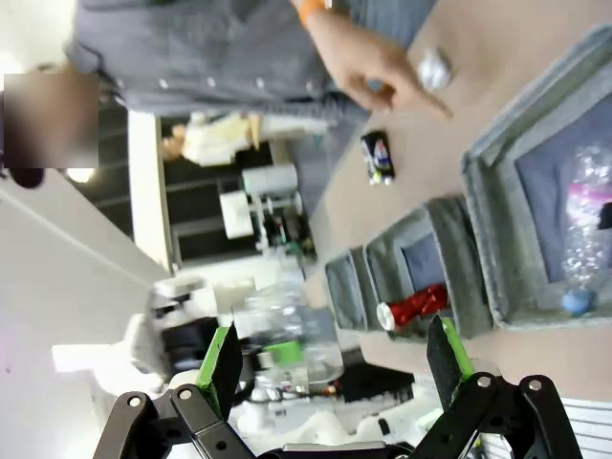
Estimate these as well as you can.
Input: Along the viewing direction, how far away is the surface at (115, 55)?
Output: 50.2 cm
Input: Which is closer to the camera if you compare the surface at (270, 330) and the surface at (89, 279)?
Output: The surface at (270, 330)
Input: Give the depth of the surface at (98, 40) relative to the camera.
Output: 46.6 cm
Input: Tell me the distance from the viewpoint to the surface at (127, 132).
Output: 604.0 cm
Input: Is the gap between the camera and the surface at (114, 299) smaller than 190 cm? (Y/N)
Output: N
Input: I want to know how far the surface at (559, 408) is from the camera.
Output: 7.2 cm
